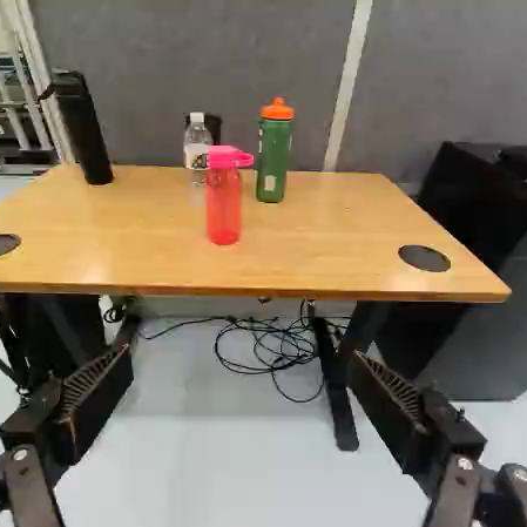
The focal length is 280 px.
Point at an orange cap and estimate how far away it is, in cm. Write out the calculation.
Position in the image: (277, 108)
Edge pixels: (263, 107), (291, 109)
Apparent span = sqrt((291 - 263)^2 + (109 - 107)^2) = 28 px
Actual span: about 6.0 cm
Distance from the camera = focal length * actual span / apparent span = 280 * 6.0 / 28 = 60.0 cm
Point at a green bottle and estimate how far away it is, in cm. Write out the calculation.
Position in the image: (275, 160)
Edge pixels: (259, 148), (289, 152)
Apparent span = sqrt((289 - 259)^2 + (152 - 148)^2) = 30 px
Actual span: about 7.0 cm
Distance from the camera = focal length * actual span / apparent span = 280 * 7.0 / 30 = 65.3 cm
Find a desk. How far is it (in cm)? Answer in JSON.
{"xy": [137, 252], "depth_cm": 52.9}
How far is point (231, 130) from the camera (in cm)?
87.2
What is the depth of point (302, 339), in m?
1.23
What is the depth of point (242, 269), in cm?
49.8
